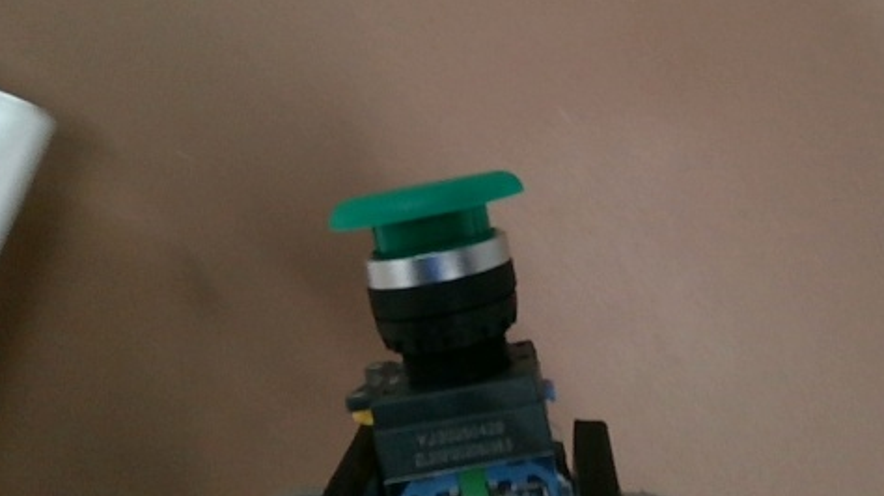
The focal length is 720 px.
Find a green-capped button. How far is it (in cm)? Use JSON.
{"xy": [426, 217], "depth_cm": 14.1}
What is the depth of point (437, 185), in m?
0.141
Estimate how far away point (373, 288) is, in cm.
14.2
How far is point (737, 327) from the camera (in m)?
0.321
